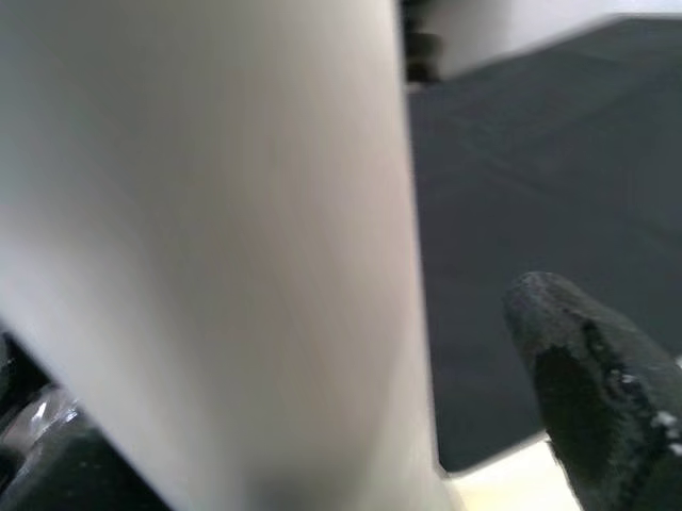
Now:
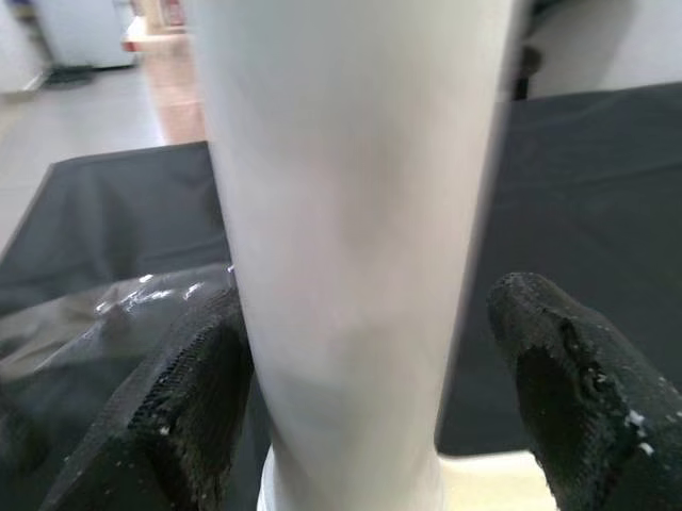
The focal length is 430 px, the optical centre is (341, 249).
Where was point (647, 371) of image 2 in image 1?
on the gripper
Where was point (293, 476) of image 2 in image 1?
out of view
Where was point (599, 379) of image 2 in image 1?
on the gripper
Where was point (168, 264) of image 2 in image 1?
hidden
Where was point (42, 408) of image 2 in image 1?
out of view
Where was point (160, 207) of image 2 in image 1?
hidden
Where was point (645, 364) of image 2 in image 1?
on the gripper
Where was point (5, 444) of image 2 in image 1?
out of view
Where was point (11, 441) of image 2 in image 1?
out of view
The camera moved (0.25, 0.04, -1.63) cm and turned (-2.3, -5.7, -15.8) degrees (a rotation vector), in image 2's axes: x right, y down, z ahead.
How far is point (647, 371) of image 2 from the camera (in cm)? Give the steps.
In image 1: it moves with the camera, so can't triangulate
Estimated depth ≈ 6.2 cm
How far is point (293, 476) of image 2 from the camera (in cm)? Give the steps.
In image 1: out of view, so can't triangulate
Estimated depth ≈ 8.6 cm
